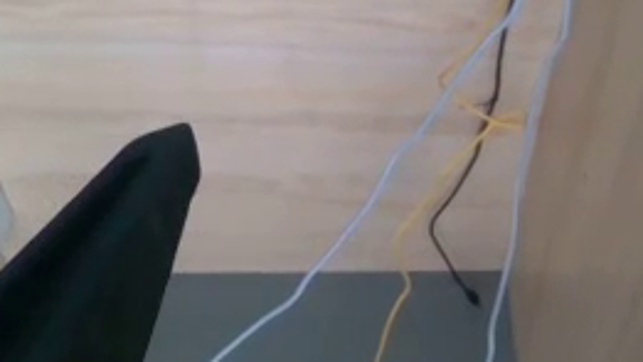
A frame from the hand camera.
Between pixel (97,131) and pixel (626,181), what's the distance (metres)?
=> 0.685 metres.
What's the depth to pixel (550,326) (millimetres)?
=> 959 millimetres.
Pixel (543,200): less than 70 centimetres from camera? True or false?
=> False.
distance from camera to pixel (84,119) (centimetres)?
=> 108.8 centimetres.
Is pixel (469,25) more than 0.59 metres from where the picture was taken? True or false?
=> True.
